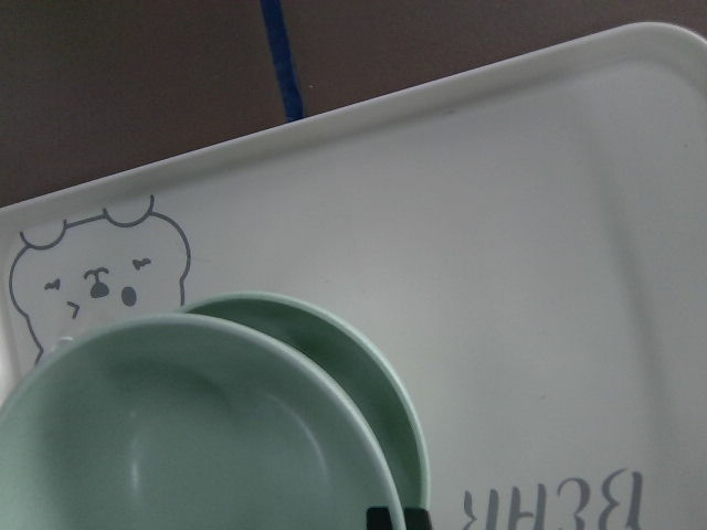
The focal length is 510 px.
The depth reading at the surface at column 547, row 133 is 22.4 centimeters.
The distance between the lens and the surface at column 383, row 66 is 24.0 centimeters.
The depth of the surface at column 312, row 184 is 24.7 centimeters.
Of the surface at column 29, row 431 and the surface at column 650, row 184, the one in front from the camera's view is the surface at column 29, row 431.
